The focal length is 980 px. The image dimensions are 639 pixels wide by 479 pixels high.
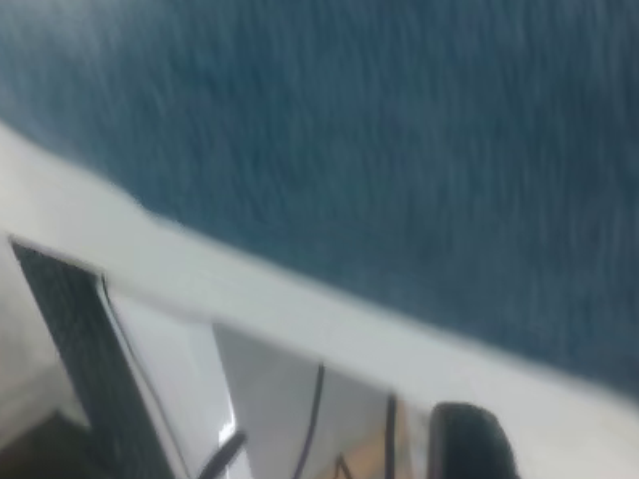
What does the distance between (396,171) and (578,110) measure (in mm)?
29

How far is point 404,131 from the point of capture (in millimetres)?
129

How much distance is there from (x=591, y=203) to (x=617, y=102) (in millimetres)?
14

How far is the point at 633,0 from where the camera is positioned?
102mm

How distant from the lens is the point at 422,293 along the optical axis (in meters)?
0.144

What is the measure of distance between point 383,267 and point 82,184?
7.6 cm

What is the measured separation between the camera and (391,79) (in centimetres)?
12.6

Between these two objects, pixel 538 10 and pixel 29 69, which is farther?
pixel 29 69

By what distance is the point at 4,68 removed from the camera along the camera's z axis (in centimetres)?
18.7

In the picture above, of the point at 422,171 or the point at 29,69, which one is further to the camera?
the point at 29,69

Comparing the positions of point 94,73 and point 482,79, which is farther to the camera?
point 94,73

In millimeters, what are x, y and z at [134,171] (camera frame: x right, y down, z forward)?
(-34, -12, 177)

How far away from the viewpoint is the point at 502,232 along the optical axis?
0.128m

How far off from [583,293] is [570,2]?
38 millimetres

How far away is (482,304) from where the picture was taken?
0.451 feet

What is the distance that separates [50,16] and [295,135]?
5.5 centimetres

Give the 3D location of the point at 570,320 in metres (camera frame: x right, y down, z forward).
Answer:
(0.032, 0.010, 0.129)

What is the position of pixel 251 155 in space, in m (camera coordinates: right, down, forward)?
(-0.011, -0.013, 0.152)

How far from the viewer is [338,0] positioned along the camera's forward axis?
0.125m

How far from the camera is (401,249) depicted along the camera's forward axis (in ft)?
0.466

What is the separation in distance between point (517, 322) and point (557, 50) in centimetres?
4.1
